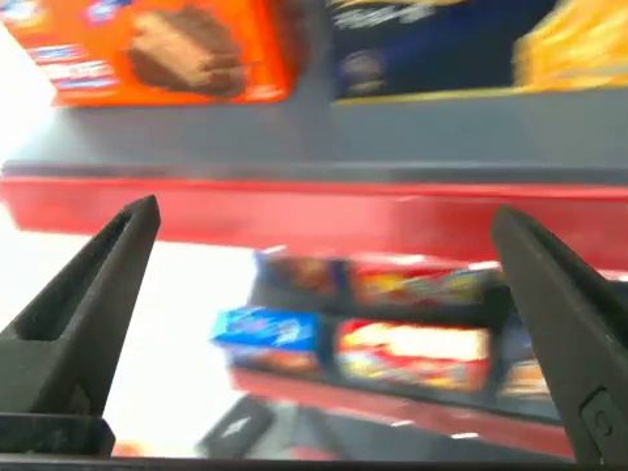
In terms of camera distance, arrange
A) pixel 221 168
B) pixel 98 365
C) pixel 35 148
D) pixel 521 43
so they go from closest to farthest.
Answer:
pixel 98 365, pixel 521 43, pixel 221 168, pixel 35 148

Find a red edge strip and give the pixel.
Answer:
(329, 216)

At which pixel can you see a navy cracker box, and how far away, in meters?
(486, 46), 0.185 meters

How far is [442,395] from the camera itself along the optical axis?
19.25 inches

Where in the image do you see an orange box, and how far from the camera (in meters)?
[153, 46], 0.222 meters

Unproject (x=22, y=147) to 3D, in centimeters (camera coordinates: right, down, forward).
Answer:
(-18.6, -5.6, 26.0)

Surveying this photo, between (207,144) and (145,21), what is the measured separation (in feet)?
0.220

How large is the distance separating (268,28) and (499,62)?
10.6cm

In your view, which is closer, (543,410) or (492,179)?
(492,179)

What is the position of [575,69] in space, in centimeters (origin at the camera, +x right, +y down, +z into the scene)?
(11.0, -7.0, 18.7)

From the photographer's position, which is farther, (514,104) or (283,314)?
(283,314)

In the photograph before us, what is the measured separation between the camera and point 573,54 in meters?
0.181

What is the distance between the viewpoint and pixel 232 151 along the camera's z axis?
21.9cm

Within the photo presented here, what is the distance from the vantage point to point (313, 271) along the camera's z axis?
59.0 centimetres

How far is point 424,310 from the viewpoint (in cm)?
54.4

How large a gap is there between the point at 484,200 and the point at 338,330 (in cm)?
38.8

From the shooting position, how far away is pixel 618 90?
0.189 m

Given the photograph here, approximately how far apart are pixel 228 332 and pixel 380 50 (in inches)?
15.34

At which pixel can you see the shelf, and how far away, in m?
(395,132), 0.202 m

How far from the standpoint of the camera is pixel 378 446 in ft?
2.526

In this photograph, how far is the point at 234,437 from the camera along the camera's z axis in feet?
2.962
